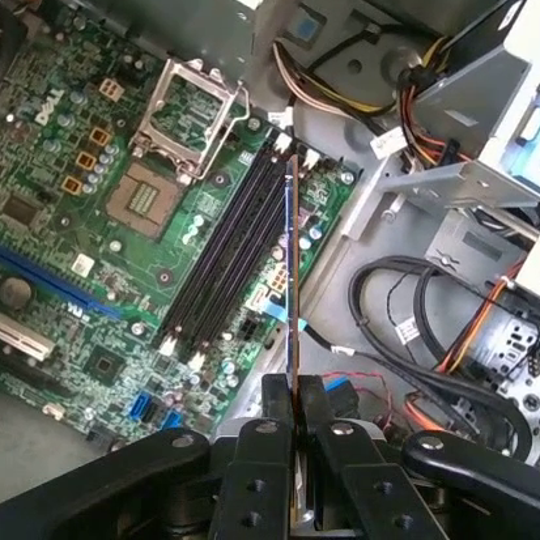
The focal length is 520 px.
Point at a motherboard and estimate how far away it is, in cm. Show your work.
Position in the image: (97, 271)
Edge pixels: (27, 403), (208, 73)
Size in the image = sqrt((208 - 27)**2 + (403 - 73)**2) = 376 px
Physical size ~ 24.9 cm
Distance = focal length * physical size / size in the image = 520 * 24.9 / 376 = 34.4 cm
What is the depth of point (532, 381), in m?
0.32
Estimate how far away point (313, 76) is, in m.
0.34
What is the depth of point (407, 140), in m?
0.32
